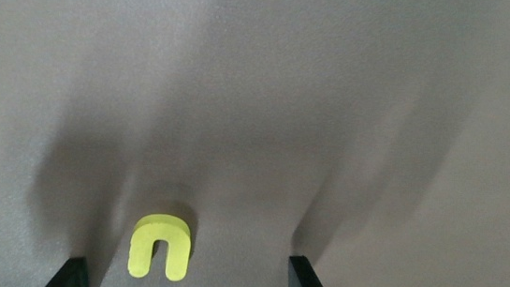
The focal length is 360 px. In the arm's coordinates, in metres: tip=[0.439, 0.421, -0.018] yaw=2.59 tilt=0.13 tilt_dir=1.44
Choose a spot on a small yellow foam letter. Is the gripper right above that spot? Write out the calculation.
Small yellow foam letter: at (159, 228)
Spot straight below the gripper: (188, 264)
Gap right in the image ≈ -0.009 m
Gap up in the image ≈ 0.031 m
Image right, in the arm's axes = (cos(yaw), sin(yaw)) = (cos(2.59), sin(2.59)) = (-0.852, 0.524)
Image up, in the arm's axes = (-sin(yaw), cos(yaw)) = (-0.524, -0.852)
Move = gap right × image right + gap up × image up = -0.009 × (-0.852, 0.524) + 0.031 × (-0.524, -0.852) = (-0.009, -0.031) m
Target = tip + move = (0.439, 0.421) + (-0.009, -0.031) = (0.430, 0.390) m
Distance to move = √((-0.009)² + (-0.031)²) = 0.032 m
Lined up (within 0.02 m)? 0.032 ≥ 0.02, so no
